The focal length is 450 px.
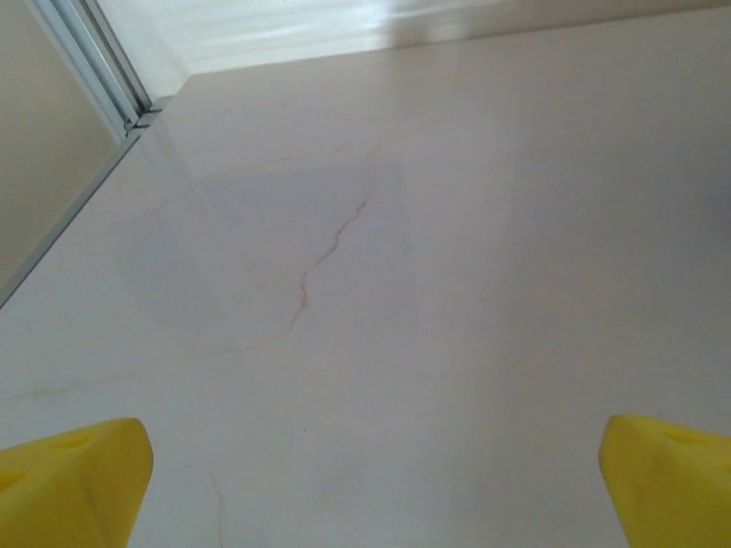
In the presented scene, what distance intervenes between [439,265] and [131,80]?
40.2cm

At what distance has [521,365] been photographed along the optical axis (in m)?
0.179

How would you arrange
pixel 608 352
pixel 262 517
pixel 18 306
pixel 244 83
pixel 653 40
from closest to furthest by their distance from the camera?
pixel 262 517 → pixel 608 352 → pixel 18 306 → pixel 653 40 → pixel 244 83

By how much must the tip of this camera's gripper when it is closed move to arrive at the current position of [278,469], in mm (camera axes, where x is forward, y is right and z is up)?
(73, -34, -38)

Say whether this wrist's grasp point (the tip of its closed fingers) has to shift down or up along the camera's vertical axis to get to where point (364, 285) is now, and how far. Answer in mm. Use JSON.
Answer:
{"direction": "up", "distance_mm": 29}

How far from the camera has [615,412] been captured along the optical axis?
16.0 cm

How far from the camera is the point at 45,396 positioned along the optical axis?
208 mm

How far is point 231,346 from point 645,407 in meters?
0.172

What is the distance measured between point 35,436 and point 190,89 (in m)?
0.341

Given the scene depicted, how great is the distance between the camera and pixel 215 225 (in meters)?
0.275

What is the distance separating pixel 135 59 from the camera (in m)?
0.444

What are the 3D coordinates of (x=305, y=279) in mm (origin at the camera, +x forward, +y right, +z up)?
(231, -31, -3)

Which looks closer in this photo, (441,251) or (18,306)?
(441,251)

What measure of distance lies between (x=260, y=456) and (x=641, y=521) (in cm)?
13.0

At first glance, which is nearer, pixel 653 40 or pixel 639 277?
pixel 639 277

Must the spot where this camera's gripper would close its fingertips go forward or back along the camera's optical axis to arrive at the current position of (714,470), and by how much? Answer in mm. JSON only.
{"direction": "back", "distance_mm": 27}

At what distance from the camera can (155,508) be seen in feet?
0.539

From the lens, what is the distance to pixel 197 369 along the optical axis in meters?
0.204

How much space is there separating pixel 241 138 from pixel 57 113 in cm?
18.8

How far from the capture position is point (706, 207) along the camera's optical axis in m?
0.219

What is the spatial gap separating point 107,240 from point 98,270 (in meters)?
0.027

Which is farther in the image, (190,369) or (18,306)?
(18,306)

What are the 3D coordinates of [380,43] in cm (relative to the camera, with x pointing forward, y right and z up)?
(41.3, 1.4, 21.2)

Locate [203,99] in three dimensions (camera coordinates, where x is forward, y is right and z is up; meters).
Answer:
(0.405, -0.147, 0.157)

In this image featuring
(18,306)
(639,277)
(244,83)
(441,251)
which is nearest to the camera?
(639,277)

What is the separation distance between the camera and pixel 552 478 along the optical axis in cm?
14.9

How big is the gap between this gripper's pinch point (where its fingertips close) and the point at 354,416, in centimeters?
8.5
